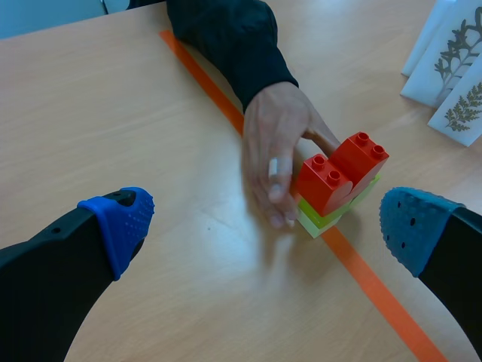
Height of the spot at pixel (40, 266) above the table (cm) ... 19.6
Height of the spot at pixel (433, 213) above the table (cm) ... 18.7
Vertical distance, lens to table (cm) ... 26.1
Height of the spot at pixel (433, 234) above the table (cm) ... 18.3
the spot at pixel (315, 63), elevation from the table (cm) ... 0.0
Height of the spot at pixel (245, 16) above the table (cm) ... 8.8
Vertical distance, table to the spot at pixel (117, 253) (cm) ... 17.0
